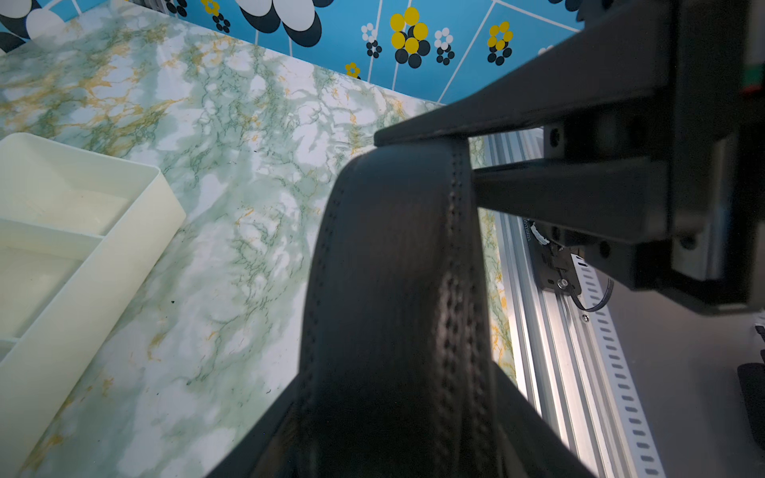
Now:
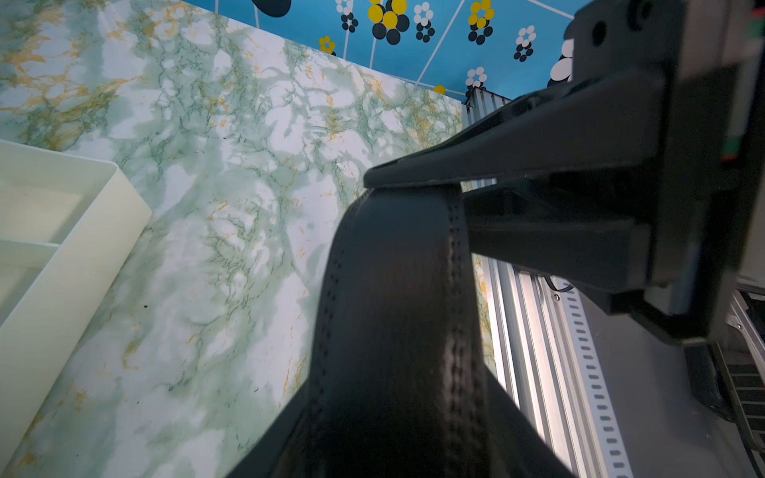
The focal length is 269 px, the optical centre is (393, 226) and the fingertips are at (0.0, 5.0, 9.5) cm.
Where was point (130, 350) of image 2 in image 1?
[155, 343]
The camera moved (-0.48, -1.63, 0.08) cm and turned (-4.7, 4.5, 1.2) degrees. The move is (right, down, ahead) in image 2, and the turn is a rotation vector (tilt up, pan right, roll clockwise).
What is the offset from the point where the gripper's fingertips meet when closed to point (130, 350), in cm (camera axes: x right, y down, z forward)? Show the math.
Match in image 1: (155, 343)
Lens distortion: small
Without the rotation = (155, 343) rotated by (4.7, -4.5, -1.2) degrees = (126, 331)
Shift in y = 331 - 350 = -19 px
Pixels from centre = 331 - 226 = 105 px
Depth = (focal length * move down - pixels from centre * move ahead) / shift = (269 * (-1.63) - 105 * 0.08) / (-19) = (-438.47 - 8.4) / (-19) = -446.87 / (-19) = 23.5 cm
Right of the camera ≈ -23.2 cm
Down from the camera ≈ 10.3 cm
From the fingertips = (right, down, depth) - fingertips = (-23.2, 10.3, 23.5) - (0.0, 5.0, 9.5) = (-23.2, 5.3, 14.0) cm
Would the fingertips close on that exact spot? no
